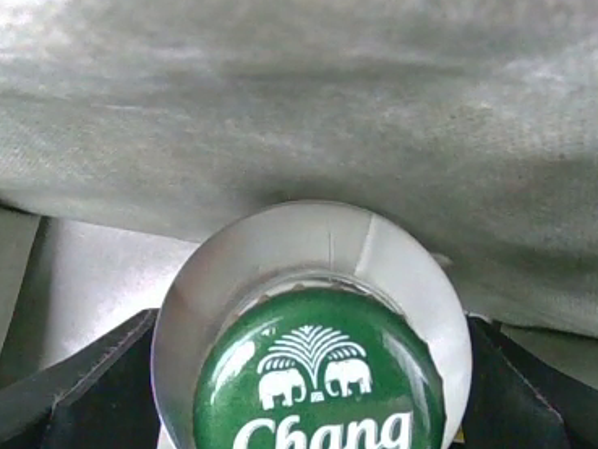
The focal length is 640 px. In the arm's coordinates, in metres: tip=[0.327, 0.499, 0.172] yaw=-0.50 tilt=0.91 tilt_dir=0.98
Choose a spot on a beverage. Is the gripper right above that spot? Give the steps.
Beverage: pixel (311, 349)
Where the gripper would land: (314, 320)
Gap right in the image: about -0.006 m
Gap up in the image: about 0.002 m
Image right, in the arm's axes = (cos(yaw), sin(yaw)) = (cos(-0.50), sin(-0.50)) = (0.878, -0.479)
Image up, in the arm's axes = (-sin(yaw), cos(yaw)) = (0.479, 0.878)
Move = gap right * image right + gap up * image up = -0.006 * (0.878, -0.479) + 0.002 * (0.479, 0.878) = (-0.004, 0.005) m
New position = tip + move = (0.327, 0.499) + (-0.004, 0.005) = (0.323, 0.504) m
Distance to move = sqrt((-0.004)^2 + 0.005^2) = 0.006 m
Lined up (within 0.02 m)? 0.006 < 0.02, so yes
